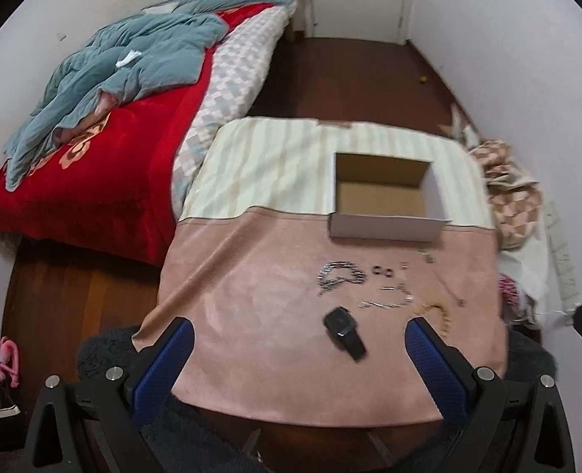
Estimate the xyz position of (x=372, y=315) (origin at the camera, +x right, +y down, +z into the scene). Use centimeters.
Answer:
(11.5, 11.1, 33.9)

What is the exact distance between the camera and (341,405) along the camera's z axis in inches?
11.14

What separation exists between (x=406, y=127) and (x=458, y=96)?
52.0 cm

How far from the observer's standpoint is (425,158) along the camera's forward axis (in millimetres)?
466

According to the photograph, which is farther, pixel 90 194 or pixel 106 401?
pixel 90 194

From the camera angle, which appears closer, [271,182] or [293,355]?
[293,355]

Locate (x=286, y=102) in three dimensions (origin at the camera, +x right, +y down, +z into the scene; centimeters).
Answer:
(-3.1, -75.5, 130.1)

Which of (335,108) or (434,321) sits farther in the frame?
(335,108)

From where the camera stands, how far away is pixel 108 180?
0.45m

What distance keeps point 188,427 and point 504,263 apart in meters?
0.95

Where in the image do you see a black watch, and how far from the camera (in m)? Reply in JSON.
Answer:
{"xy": [344, 330], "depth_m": 0.290}

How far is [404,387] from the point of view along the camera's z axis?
0.933 feet

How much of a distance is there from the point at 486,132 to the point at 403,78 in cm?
77.1

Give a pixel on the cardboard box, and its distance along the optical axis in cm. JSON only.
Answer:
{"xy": [384, 194], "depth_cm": 42.9}

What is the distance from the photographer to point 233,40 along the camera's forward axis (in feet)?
2.51

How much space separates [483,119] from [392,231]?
119.5 centimetres

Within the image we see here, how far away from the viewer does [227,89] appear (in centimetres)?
60.9

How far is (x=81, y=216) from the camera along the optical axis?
20.78 inches

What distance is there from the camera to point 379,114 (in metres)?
1.22
